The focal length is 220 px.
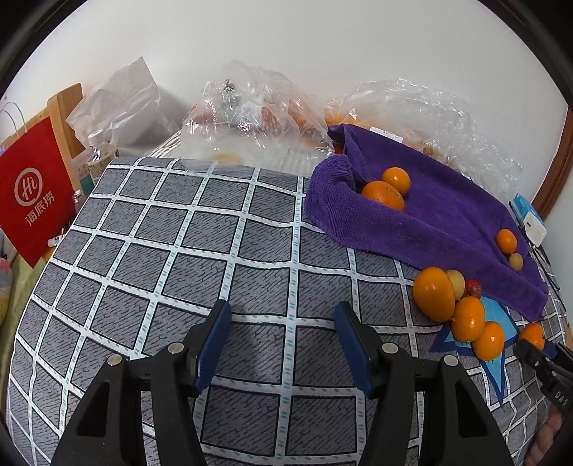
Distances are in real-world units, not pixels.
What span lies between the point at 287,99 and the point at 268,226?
210mm

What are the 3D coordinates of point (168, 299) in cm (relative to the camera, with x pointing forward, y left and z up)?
(11.7, 6.9, -3.1)

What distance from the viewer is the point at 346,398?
9.4 centimetres

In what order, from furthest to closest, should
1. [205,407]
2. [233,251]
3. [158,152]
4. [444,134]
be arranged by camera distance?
[444,134] → [158,152] → [233,251] → [205,407]

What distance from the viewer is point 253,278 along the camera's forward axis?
0.445ft

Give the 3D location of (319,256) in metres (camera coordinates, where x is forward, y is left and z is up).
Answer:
(0.154, -0.026, -0.005)

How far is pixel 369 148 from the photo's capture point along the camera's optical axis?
27.3 cm

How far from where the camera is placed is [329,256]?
0.15 meters

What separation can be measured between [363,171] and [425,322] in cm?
15.3

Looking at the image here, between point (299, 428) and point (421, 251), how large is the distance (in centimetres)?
14.6

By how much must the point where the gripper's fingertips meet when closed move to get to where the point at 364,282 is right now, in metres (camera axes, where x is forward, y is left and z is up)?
(0.015, -0.056, 0.011)

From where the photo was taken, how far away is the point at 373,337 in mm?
79

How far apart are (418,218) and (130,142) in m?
0.47

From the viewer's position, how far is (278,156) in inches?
9.15

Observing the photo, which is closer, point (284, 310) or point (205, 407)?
point (205, 407)

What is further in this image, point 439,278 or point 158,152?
point 158,152

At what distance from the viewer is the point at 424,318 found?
0.13 metres

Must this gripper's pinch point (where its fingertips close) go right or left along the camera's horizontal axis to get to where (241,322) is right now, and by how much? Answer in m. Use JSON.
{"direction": "left", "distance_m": 0.023}

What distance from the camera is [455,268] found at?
0.14m

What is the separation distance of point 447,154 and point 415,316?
0.34 m

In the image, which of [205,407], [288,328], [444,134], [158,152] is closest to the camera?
[205,407]

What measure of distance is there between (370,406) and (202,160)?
0.809 feet

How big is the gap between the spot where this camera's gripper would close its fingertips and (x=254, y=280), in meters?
0.02

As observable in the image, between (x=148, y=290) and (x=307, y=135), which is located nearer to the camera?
(x=148, y=290)

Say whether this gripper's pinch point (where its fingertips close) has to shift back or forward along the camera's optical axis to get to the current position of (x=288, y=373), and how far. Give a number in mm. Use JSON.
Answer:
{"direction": "back", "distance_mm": 31}

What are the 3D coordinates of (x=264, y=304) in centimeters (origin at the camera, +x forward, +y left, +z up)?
(12.5, 1.1, -3.2)

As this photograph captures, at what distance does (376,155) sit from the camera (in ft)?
0.90
